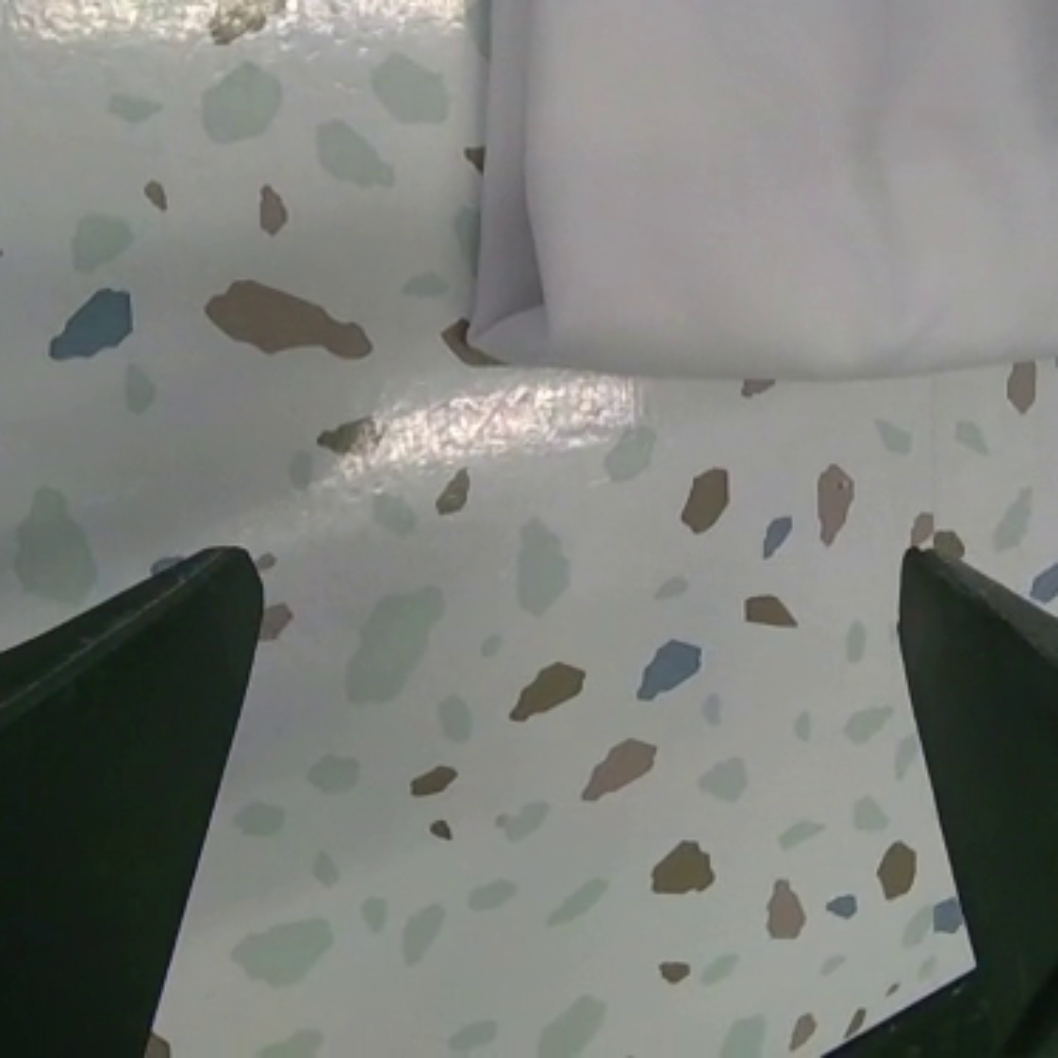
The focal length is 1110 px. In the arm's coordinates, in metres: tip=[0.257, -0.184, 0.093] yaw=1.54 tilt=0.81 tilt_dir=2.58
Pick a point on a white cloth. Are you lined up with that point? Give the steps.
White cloth: pixel (864, 69)
Spot straight below the gripper: (390, 446)
Offset right in the image ≈ 0.104 m
Offset up in the image ≈ 0.078 m
Image right, in the arm's axes = (cos(yaw), sin(yaw)) = (cos(1.54), sin(1.54)) = (0.031, 1.000)
Image up, in the arm's axes = (-sin(yaw), cos(yaw)) = (-1.000, 0.031)
Move = offset right × image right + offset up × image up = 0.104 × (0.031, 1.000) + 0.078 × (-1.000, 0.031) = (-0.075, 0.106) m
Goal = tip + move = (0.257, -0.184) + (-0.075, 0.106) = (0.182, -0.078) m
Length of the move = √((-0.075)² + 0.106²) = 0.130 m
Lined up (within 0.02 m)? 0.130 ≥ 0.02, so no
